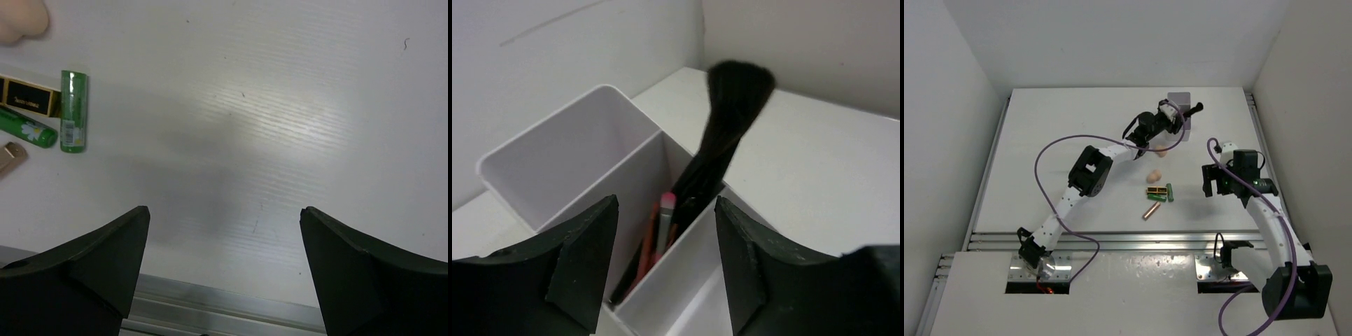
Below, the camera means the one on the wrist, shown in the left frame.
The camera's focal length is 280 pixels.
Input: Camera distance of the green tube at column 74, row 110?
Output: around 23 centimeters
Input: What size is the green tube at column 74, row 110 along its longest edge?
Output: around 7 centimeters
